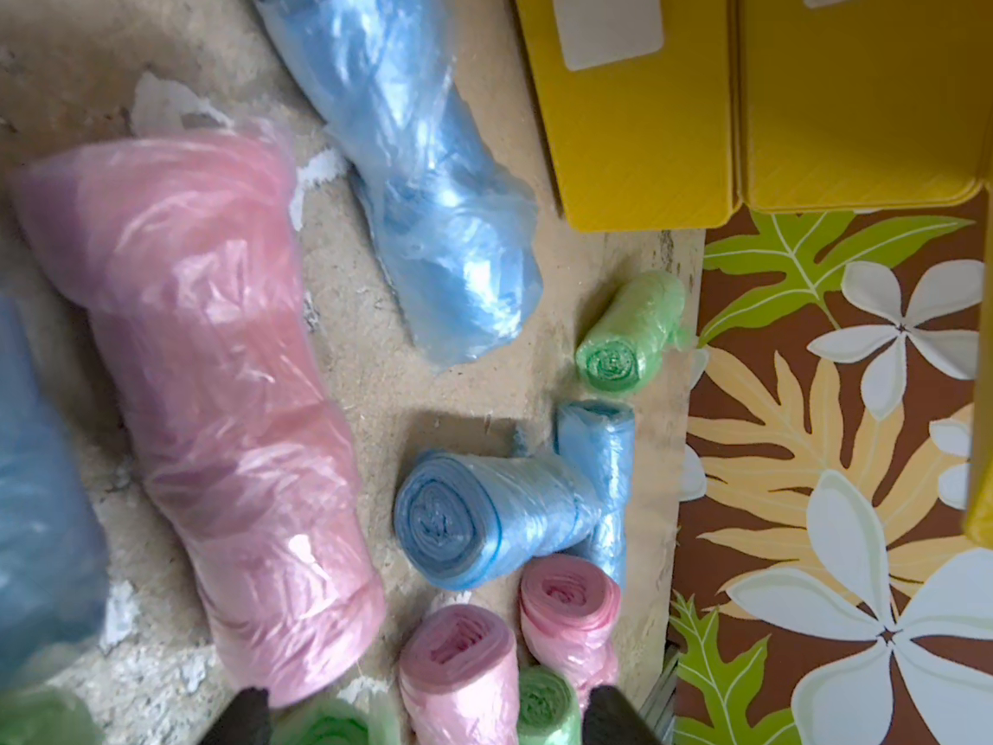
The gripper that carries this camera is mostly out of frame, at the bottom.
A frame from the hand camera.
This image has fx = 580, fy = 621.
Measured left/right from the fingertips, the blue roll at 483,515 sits 1.4 centimetres to the right.
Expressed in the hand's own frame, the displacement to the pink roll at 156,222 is 4.1 centimetres to the left, 7.0 centimetres up and 2.5 centimetres forward.
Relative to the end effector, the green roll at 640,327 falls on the right.
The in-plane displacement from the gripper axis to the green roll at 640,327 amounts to 10.8 centimetres to the right and 2.1 centimetres down.
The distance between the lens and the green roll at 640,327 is 30.6 centimetres.
